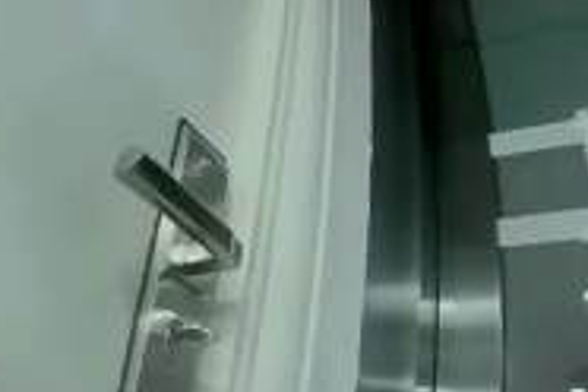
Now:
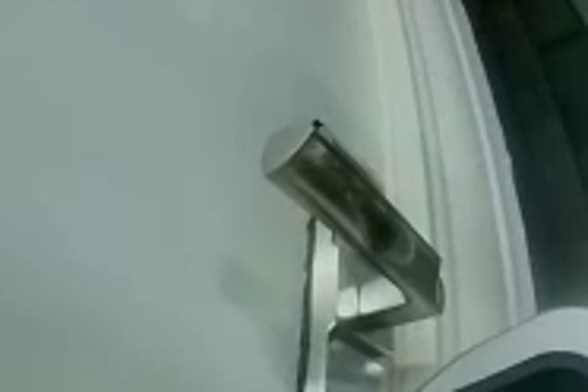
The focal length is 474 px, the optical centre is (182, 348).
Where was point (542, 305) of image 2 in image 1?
[368, 279]
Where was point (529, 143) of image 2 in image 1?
[394, 136]
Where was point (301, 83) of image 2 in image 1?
[179, 82]
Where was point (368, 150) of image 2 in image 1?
[228, 138]
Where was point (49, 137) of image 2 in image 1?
out of view
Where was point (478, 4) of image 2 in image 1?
[386, 3]
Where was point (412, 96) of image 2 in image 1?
[272, 97]
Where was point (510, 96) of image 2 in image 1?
[389, 92]
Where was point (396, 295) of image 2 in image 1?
[205, 252]
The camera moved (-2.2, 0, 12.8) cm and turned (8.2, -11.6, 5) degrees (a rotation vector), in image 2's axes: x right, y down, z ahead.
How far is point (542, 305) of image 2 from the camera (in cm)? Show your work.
Match in image 1: (368, 279)
Lens distortion: too large to triangulate
Estimated depth: about 47.9 cm
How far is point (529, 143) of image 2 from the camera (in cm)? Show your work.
Match in image 1: (394, 136)
Lens distortion: too large to triangulate
Estimated depth: about 56.1 cm
